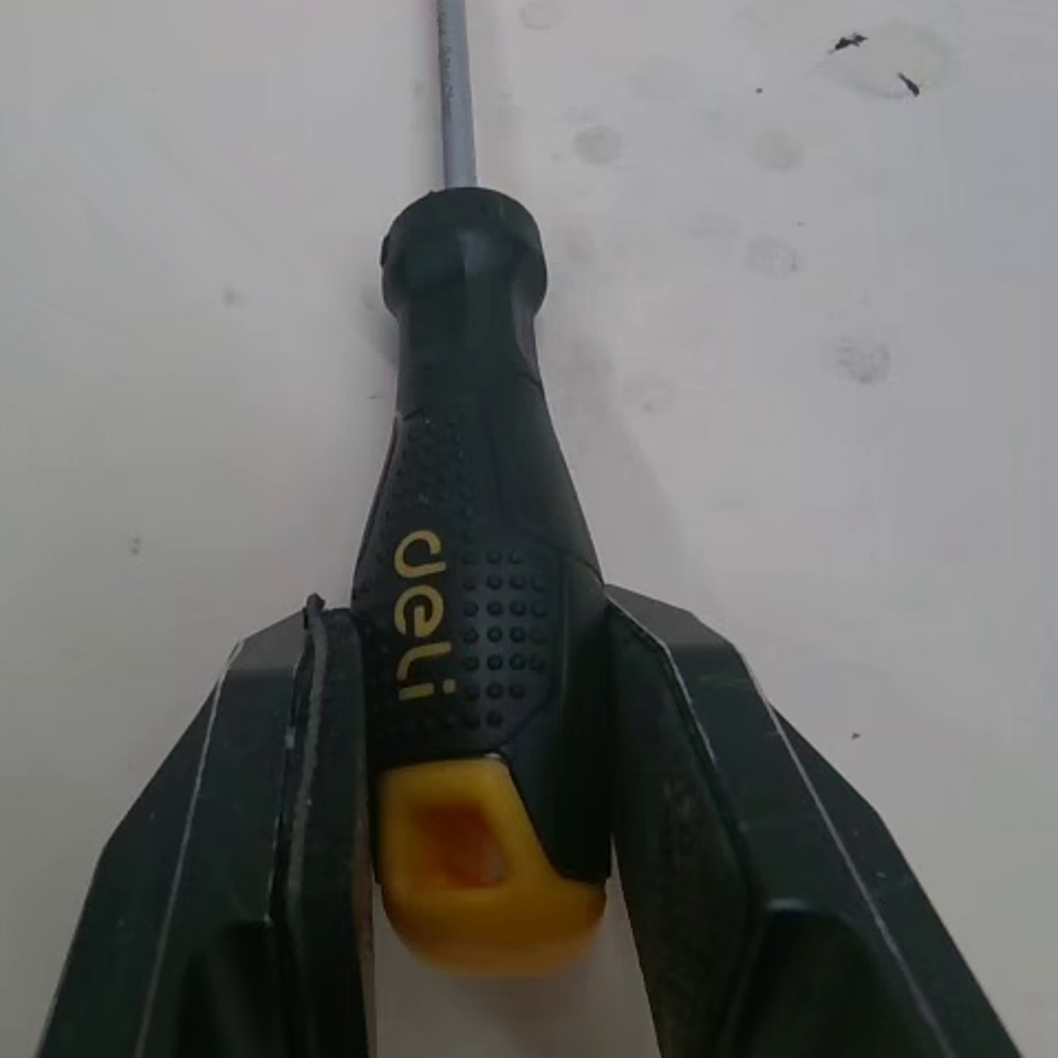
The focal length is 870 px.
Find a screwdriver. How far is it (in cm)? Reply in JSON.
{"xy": [477, 589], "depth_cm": 8.0}
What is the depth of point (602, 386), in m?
0.107
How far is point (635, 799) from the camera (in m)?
0.075
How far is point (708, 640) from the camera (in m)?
0.076
